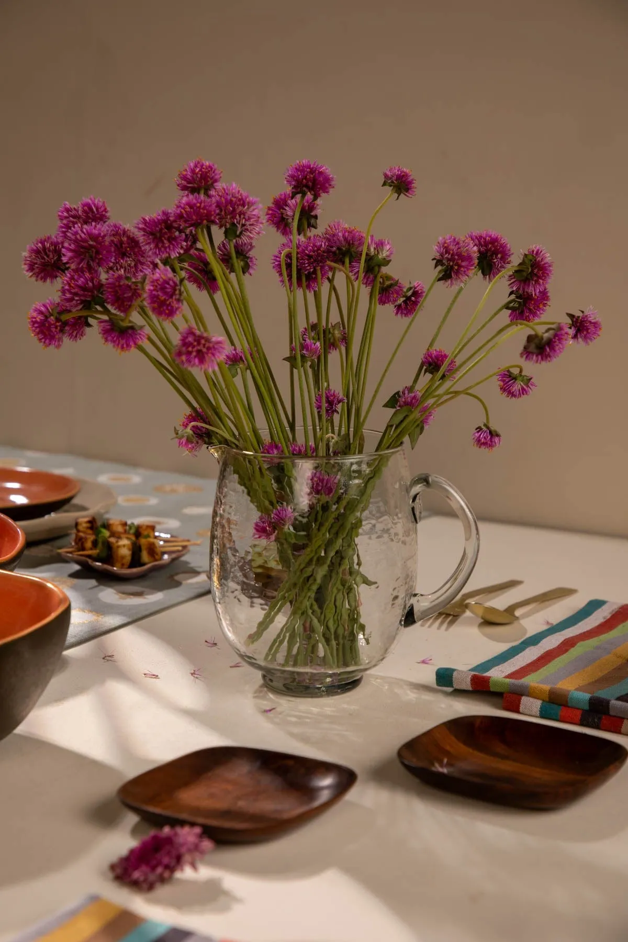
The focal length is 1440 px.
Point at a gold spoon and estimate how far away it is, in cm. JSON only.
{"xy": [512, 608], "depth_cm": 147.3}
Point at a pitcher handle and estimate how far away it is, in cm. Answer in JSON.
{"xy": [468, 551], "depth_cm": 121.3}
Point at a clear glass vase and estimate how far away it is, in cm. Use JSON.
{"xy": [321, 563], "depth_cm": 115.1}
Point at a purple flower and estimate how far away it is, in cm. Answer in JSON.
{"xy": [161, 856], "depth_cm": 94.0}
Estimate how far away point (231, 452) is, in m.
1.162
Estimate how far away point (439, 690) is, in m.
1.249
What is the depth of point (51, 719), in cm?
116.1
